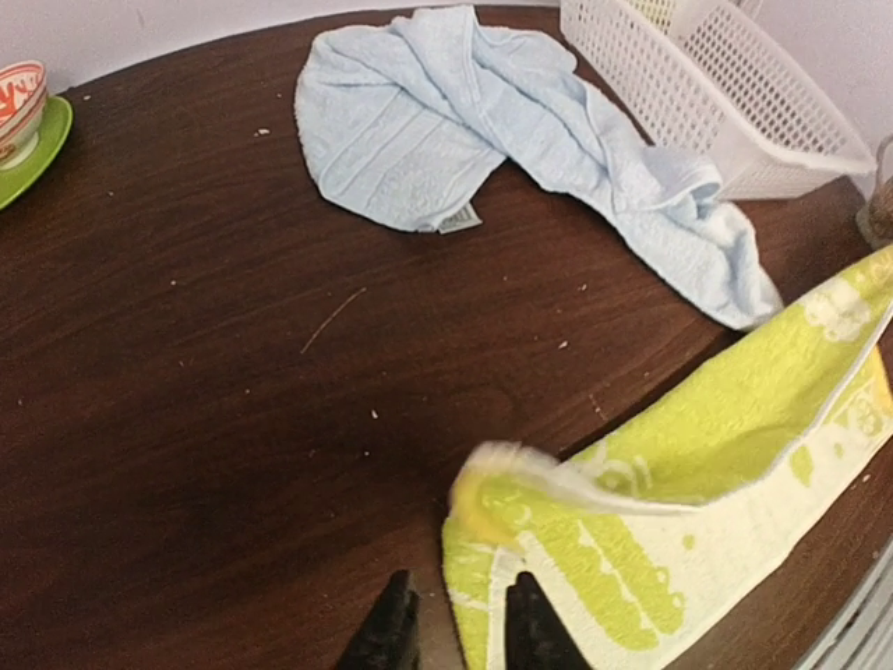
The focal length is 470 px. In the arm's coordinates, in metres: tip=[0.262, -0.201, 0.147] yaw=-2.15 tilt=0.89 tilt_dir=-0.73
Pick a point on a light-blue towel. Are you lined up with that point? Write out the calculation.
Light-blue towel: at (413, 105)
Spot straight below the gripper: (413, 573)
Error right in the picture ≈ -0.020 m
Error up in the picture ≈ 0.331 m
Picture right, in the arm's axes = (cos(yaw), sin(yaw)) = (cos(-2.15), sin(-2.15)) = (-0.547, -0.837)
Picture up, in the arm's axes = (-sin(yaw), cos(yaw)) = (0.837, -0.547)
Move = error right * picture right + error up * picture up = -0.020 * (-0.547, -0.837) + 0.331 * (0.837, -0.547) = (0.288, -0.164) m
Target = tip + move = (0.262, -0.201) + (0.288, -0.164) = (0.550, -0.365) m
Length of the move = sqrt(0.288^2 + (-0.164)^2) = 0.331 m
Lined up (within 0.02 m)? 0.331 >= 0.02, so no
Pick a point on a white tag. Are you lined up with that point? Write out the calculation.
White tag: at (456, 224)
Spot straight below the gripper: (413, 573)
Error right in the picture ≈ 0.018 m
Error up in the picture ≈ 0.215 m
Picture right, in the arm's axes = (cos(yaw), sin(yaw)) = (cos(-2.15), sin(-2.15)) = (-0.547, -0.837)
Picture up, in the arm's axes = (-sin(yaw), cos(yaw)) = (0.837, -0.547)
Move = error right * picture right + error up * picture up = 0.018 * (-0.547, -0.837) + 0.215 * (0.837, -0.547) = (0.170, -0.133) m
Target = tip + move = (0.262, -0.201) + (0.170, -0.133) = (0.432, -0.334) m
Length of the move = sqrt(0.170^2 + (-0.133)^2) = 0.216 m
Lined up (within 0.02 m)? 0.216 >= 0.02, so no
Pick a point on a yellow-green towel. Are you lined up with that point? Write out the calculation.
Yellow-green towel: at (763, 436)
Spot straight below the gripper: (413, 573)
Error right in the picture ≈ 0.234 m
Error up in the picture ≈ 0.074 m
Picture right, in the arm's axes = (cos(yaw), sin(yaw)) = (cos(-2.15), sin(-2.15)) = (-0.547, -0.837)
Picture up, in the arm's axes = (-sin(yaw), cos(yaw)) = (0.837, -0.547)
Move = error right * picture right + error up * picture up = 0.234 * (-0.547, -0.837) + 0.074 * (0.837, -0.547) = (-0.066, -0.236) m
Target = tip + move = (0.262, -0.201) + (-0.066, -0.236) = (0.196, -0.437) m
Length of the move = sqrt((-0.066)^2 + (-0.236)^2) = 0.245 m
Lined up (within 0.02 m)? 0.245 >= 0.02, so no
